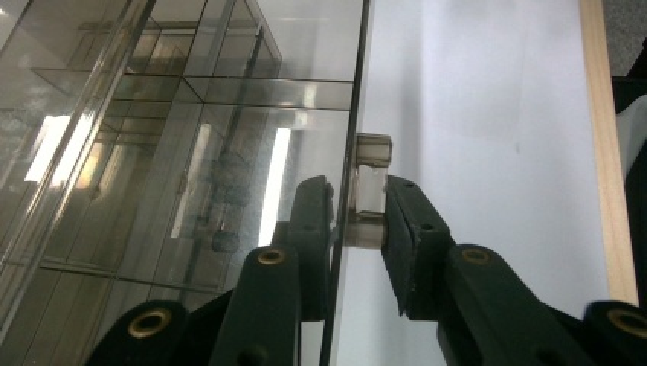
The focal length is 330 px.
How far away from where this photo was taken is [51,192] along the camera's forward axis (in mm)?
95

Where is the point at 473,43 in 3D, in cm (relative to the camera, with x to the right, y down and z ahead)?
(9.7, -9.0, 21.2)

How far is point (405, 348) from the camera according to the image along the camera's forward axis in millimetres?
159

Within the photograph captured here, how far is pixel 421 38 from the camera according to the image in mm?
219

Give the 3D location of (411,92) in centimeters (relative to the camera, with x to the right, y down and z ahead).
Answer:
(5.4, -5.7, 20.6)

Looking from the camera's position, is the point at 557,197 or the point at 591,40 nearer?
the point at 557,197

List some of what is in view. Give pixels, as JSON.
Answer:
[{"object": "small clear tab-like latch", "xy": [371, 186]}, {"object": "thin lid panel", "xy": [347, 98]}]

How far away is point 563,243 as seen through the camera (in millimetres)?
165

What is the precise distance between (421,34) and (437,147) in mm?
84

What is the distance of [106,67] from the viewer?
107 mm

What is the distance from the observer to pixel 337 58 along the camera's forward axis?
0.730ft

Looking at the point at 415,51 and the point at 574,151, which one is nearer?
the point at 574,151

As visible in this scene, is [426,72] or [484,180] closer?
[484,180]

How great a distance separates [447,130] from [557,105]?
0.06 metres

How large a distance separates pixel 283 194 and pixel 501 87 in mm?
146

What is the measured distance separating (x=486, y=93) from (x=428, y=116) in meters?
0.04

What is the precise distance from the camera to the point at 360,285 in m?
0.17

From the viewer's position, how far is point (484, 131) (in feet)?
0.63
